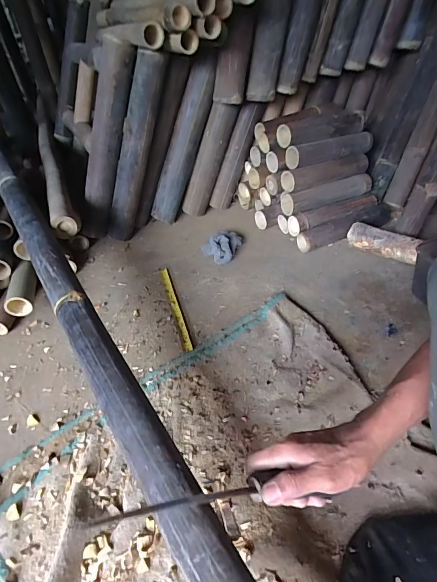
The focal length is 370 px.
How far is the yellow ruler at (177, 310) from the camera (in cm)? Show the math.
Edge pixels: (164, 268), (189, 351)
Physical size: about 20.6 cm
Size in pixels = sqrt((189 - 164)^2 + (351 - 268)^2) = 87 px
Depth = focal length * physical size / size in pixels = 370 * 20.6 / 87 = 87.6 cm
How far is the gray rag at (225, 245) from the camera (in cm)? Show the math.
Edge pixels: (238, 232), (214, 262)
Physical size: about 10.3 cm
Size in pixels = sqrt((238 - 214)^2 + (262 - 232)^2) = 38 px
Depth = focal length * physical size / size in pixels = 370 * 10.3 / 38 = 100.3 cm
